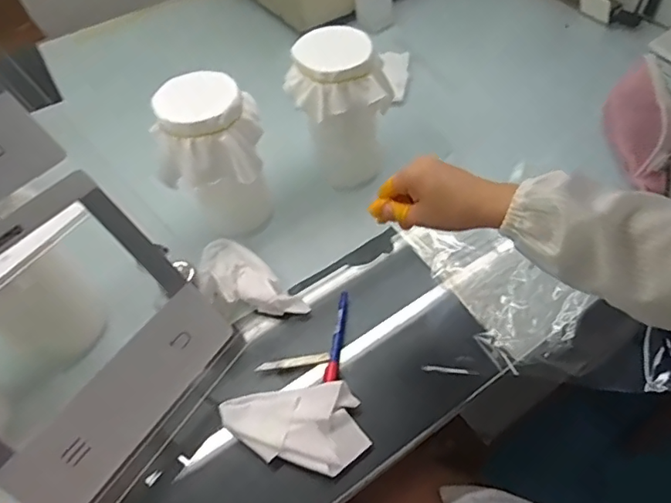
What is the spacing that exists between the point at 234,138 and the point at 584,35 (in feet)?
2.544

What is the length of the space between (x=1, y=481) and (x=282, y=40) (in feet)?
3.108

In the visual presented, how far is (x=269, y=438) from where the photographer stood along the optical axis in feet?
1.840

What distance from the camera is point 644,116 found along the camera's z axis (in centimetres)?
66.0

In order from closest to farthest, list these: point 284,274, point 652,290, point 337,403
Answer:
point 652,290 < point 337,403 < point 284,274

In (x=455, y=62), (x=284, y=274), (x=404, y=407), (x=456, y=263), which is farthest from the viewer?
(x=455, y=62)

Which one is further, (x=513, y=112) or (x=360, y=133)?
(x=513, y=112)

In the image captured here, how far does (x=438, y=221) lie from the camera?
48.2 cm

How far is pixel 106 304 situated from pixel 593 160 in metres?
1.143

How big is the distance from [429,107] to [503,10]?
0.356 metres

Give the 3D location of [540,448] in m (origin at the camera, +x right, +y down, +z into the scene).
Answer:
(0.395, 0.376, 1.007)

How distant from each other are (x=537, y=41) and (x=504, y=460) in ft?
2.868

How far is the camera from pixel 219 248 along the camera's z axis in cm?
71.9

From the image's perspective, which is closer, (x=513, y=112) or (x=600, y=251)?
(x=600, y=251)

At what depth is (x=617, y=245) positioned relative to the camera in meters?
0.400

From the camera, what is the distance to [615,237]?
1.303 ft

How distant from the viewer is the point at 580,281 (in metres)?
0.433

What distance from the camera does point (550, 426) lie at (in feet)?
3.264

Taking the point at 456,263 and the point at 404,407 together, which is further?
the point at 404,407

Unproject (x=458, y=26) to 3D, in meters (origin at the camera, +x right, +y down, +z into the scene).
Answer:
(0.290, -0.528, 1.208)

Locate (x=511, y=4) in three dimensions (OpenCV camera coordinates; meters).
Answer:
(0.378, -0.529, 1.090)

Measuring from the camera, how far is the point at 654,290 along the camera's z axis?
404 mm

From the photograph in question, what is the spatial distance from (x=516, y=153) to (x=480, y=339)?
912 mm
